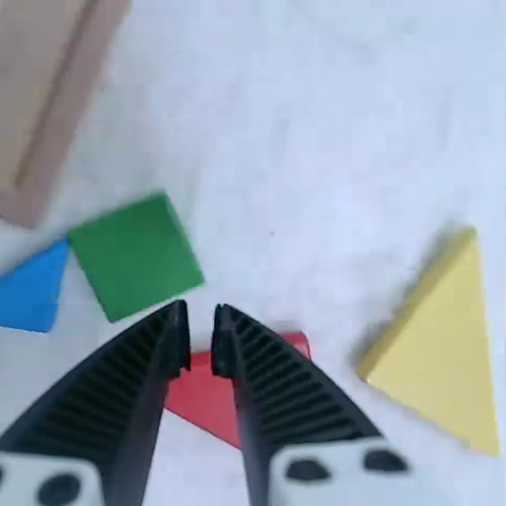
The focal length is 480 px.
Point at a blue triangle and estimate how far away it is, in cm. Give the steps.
Position in the image: (12, 296)
Edge pixels: (5, 274), (41, 332)
Span in the image = √((41 - 5)² + (332 - 274)²) = 68 px
Physical span ≈ 2.4 cm
Distance from the camera = focal length × physical span / span in the image = 480 × 2.4 / 68 = 16.9 cm
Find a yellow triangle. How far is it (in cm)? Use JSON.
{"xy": [439, 342], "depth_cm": 17.2}
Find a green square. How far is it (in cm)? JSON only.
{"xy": [135, 254], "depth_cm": 16.5}
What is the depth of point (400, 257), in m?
0.175
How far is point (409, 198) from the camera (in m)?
0.171
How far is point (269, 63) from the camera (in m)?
0.160
